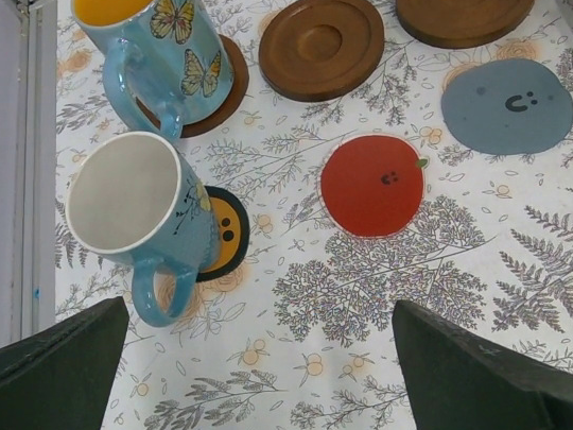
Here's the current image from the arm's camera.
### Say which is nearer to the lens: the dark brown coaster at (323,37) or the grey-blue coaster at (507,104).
The grey-blue coaster, I think.

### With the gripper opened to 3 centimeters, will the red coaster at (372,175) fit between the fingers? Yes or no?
no

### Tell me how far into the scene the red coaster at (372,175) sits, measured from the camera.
About 35.0 centimeters from the camera.

